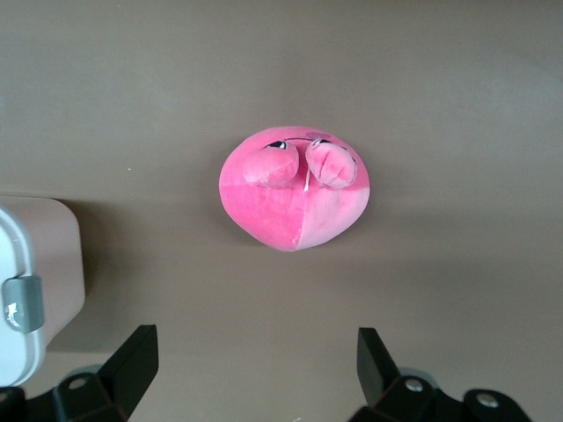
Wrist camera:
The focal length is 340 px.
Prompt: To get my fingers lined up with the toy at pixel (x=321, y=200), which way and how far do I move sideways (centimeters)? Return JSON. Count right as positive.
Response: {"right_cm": 5.3}

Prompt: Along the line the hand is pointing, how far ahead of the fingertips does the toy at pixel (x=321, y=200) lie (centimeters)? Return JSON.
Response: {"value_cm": 20.7}

